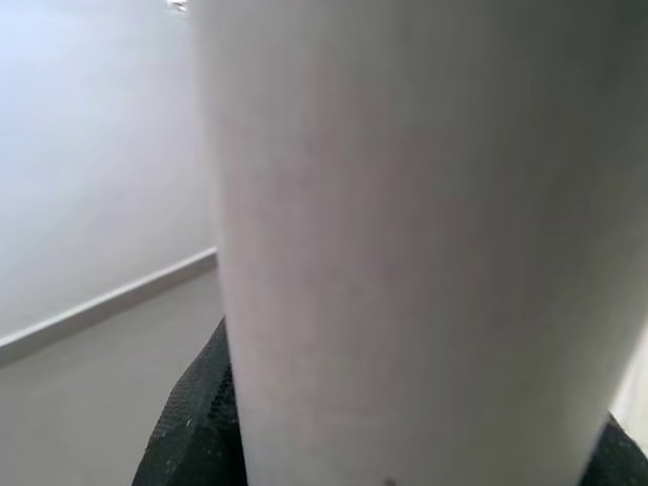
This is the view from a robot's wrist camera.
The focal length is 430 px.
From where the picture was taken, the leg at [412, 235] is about 5.2 centimeters away.
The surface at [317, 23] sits 5.2 centimeters from the camera.
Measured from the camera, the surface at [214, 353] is 6.8 centimeters away.
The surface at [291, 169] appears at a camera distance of 5.6 centimeters.
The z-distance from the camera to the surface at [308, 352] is 5.7 centimeters.
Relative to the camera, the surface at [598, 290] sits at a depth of 5.6 centimeters.
